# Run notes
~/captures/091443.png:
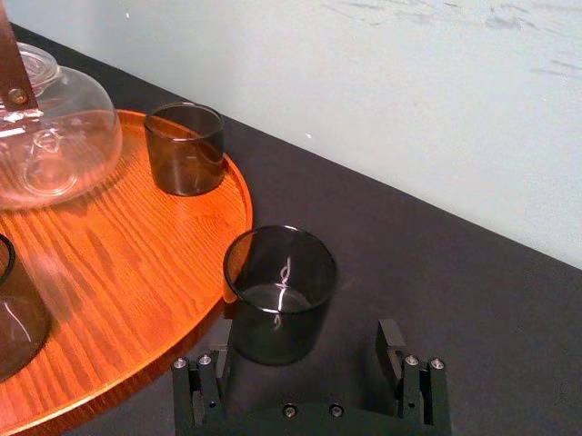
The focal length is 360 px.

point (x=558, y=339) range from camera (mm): 254
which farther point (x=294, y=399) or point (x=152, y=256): point (x=152, y=256)
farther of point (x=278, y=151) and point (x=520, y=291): point (x=278, y=151)
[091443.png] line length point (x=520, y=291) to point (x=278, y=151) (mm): 268
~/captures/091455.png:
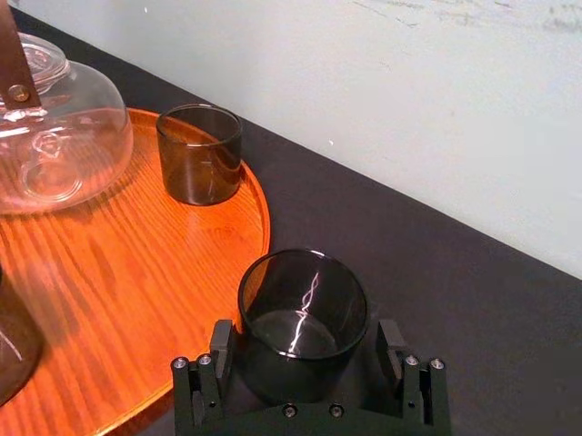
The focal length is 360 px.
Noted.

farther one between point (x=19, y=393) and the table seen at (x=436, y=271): table seen at (x=436, y=271)
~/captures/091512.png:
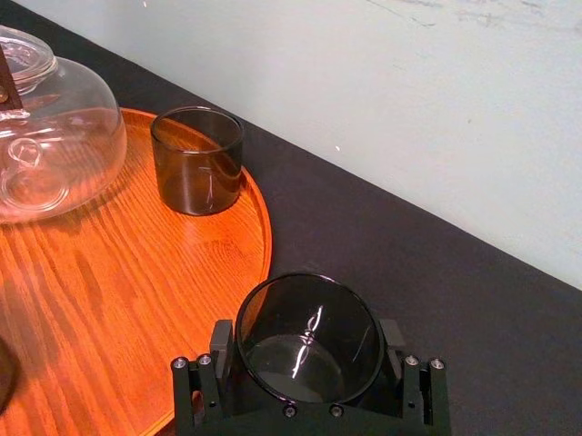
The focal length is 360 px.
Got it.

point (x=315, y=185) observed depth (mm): 332
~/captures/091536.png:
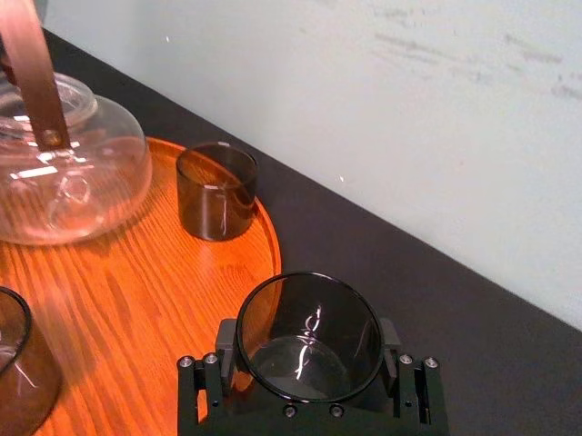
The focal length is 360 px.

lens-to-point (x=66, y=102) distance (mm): 256
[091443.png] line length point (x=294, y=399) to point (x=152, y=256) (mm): 143
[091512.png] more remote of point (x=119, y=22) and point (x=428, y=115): point (x=119, y=22)
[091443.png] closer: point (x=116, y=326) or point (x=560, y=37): point (x=116, y=326)
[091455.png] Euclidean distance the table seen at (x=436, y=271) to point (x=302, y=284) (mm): 125
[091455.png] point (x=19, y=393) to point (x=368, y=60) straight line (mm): 337
